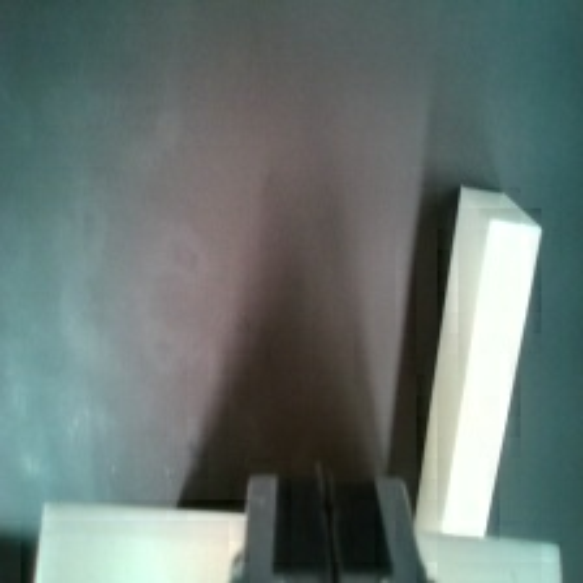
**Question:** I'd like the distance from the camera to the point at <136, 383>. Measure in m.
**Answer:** 0.204

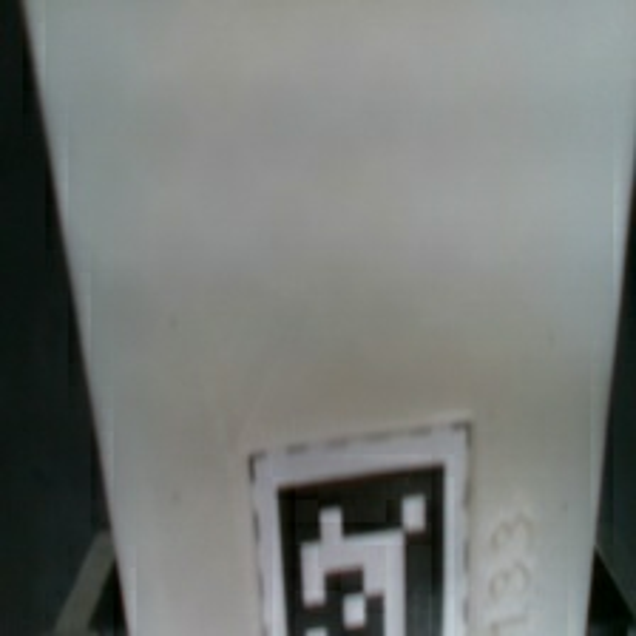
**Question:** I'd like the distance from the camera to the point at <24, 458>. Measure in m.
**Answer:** 0.216

